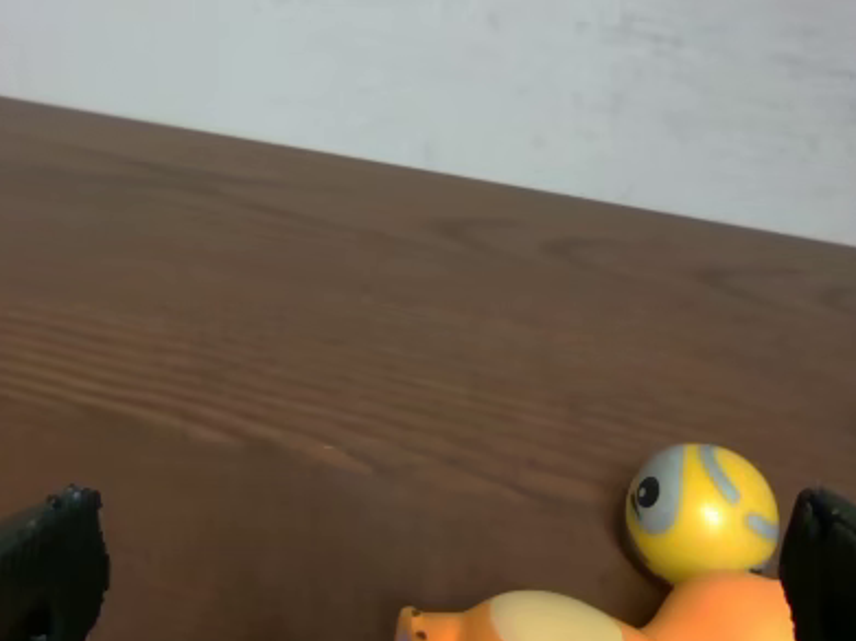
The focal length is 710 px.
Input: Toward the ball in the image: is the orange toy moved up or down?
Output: up
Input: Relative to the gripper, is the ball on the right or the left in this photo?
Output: right
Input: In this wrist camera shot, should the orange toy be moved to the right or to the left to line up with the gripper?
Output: left
